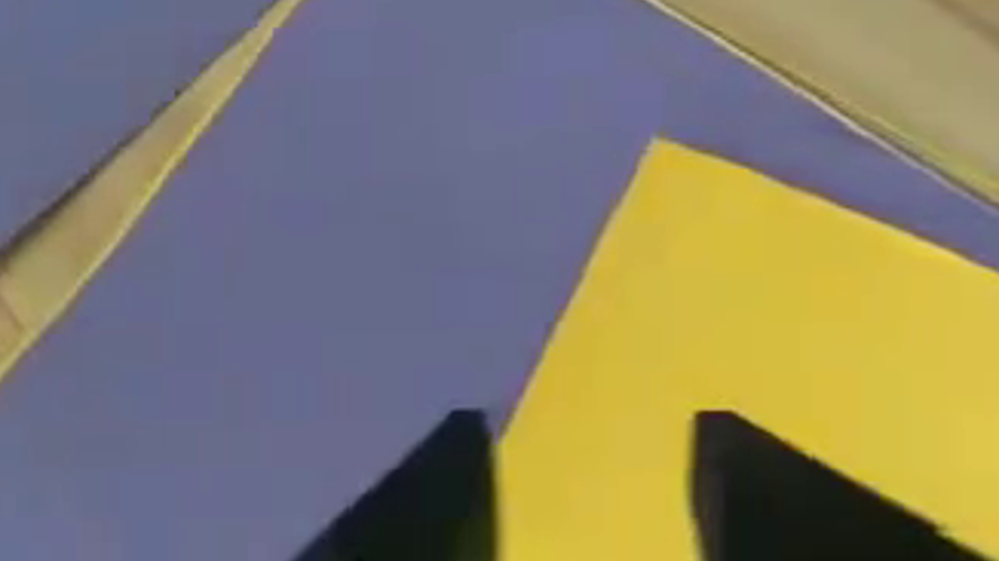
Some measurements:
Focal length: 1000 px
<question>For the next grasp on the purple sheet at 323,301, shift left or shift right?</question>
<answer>left</answer>
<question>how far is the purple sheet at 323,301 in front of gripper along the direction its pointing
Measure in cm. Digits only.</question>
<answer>18.1</answer>
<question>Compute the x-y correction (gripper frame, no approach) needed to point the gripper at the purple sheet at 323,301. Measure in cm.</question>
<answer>left: 7.0, then down: 5.2</answer>
